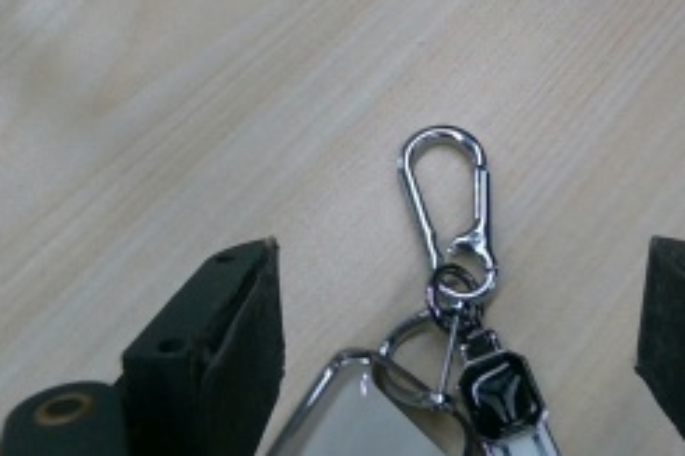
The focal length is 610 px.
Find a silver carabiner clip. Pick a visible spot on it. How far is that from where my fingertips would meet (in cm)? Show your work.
Where the fingertips would meet: pixel (468, 275), depth ≈ 11.4 cm
Silver carabiner clip: pixel (443, 135), depth ≈ 15.3 cm
Forward = object depth - fingertip depth = 15.3 - 11.4 = 3.9 cm
Right of the fingertips ≈ -0.3 cm
Down from the fingertips ≈ -3.2 cm
Total distance = √(forward² + right² + down²) = √(3.9² + (-0.3)² + (-3.2)²) = 5.1 cm
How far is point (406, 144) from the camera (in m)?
0.152
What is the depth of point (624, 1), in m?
0.169
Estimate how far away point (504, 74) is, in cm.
16.1
